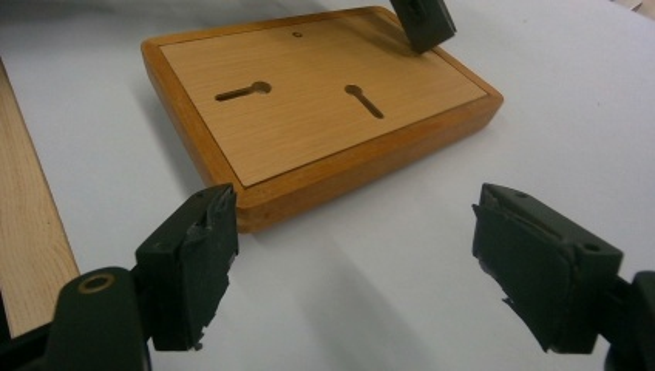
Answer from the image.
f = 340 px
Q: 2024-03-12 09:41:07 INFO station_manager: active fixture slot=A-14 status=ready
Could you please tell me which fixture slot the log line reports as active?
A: Slot A-14
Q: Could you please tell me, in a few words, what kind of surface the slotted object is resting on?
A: A plain white surface
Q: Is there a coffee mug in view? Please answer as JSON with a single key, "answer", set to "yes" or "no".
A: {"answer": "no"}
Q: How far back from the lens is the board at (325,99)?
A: around 6.9 inches
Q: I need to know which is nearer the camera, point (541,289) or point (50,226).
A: point (541,289)
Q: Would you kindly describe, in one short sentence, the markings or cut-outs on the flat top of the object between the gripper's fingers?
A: It has two keyhole-shaped slots and a small round mark on its top.
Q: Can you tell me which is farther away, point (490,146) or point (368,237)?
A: point (490,146)
